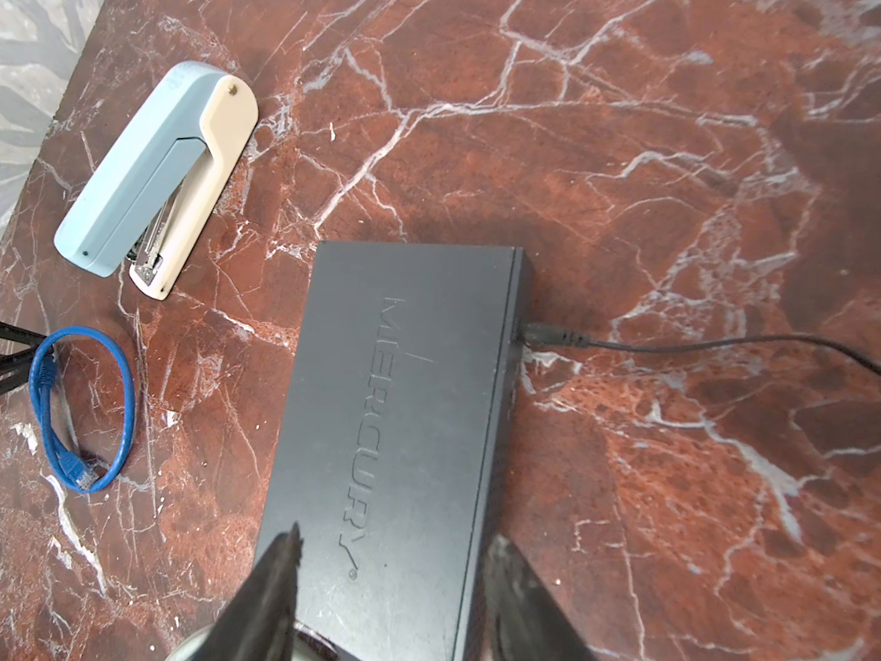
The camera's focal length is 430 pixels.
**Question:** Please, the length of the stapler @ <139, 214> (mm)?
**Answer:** 141

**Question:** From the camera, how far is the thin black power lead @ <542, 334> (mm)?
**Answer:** 165

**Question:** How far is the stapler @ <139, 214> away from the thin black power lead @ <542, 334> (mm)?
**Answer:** 249

